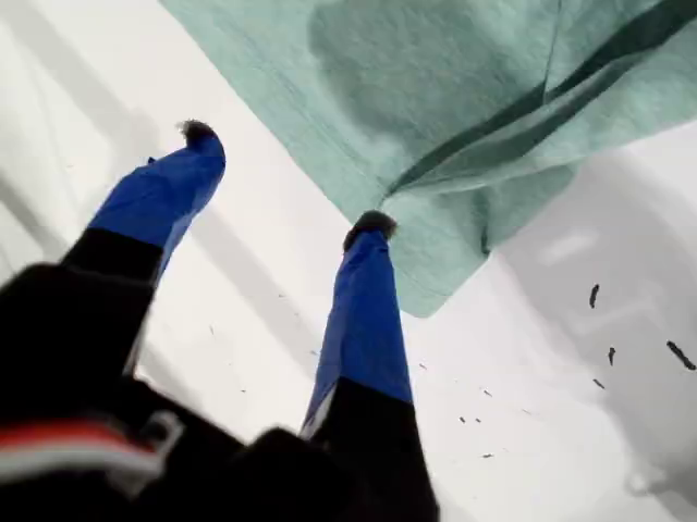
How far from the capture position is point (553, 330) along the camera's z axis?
0.223 meters

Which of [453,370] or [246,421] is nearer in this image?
[453,370]

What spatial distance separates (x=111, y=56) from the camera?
0.874 feet

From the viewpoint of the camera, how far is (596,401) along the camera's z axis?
232mm

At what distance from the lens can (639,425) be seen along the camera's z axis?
0.746ft

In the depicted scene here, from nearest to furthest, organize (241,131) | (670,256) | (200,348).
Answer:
(670,256), (241,131), (200,348)

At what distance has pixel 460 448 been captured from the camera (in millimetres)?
290

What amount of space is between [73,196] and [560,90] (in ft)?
1.003

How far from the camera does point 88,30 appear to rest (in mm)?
263

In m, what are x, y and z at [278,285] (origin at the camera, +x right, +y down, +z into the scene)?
(-0.038, 0.014, 0.303)

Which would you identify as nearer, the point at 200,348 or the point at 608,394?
the point at 608,394

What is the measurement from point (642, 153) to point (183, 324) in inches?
11.77

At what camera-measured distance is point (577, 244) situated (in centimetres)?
19.8

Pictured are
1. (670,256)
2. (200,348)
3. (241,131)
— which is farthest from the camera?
(200,348)

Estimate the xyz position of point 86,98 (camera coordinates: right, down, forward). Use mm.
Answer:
(-141, -89, 293)

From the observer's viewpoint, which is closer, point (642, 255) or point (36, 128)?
point (642, 255)

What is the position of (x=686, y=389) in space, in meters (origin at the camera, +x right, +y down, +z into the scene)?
(0.132, 0.050, 0.208)

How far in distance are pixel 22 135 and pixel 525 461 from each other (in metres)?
0.354

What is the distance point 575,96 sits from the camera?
17.0cm

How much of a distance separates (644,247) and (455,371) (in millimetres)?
108

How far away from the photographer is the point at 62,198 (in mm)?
361

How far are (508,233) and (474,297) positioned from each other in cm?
3.7

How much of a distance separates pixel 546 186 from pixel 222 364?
26.1 cm
